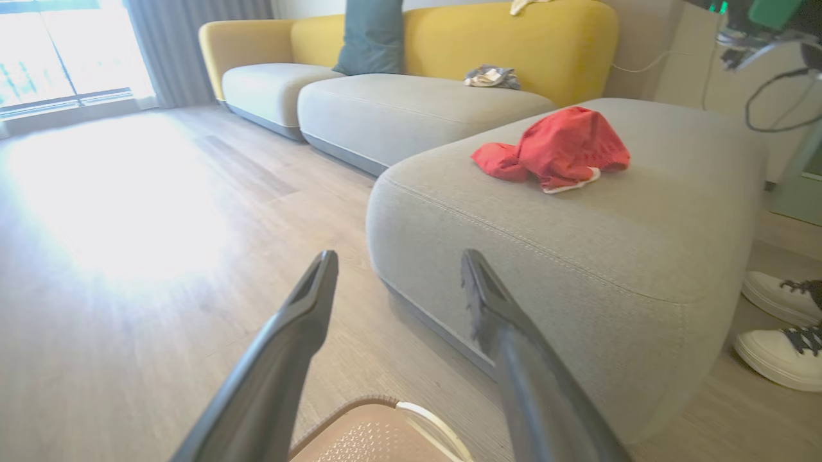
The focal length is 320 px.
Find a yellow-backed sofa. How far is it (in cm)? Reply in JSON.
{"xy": [513, 39], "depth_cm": 123.7}
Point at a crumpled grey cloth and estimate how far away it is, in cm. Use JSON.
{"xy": [491, 76], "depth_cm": 118.1}
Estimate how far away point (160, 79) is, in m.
2.594
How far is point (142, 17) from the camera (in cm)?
237.7
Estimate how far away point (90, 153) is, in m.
1.746
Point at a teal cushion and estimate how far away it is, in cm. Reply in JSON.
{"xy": [373, 34], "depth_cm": 161.9}
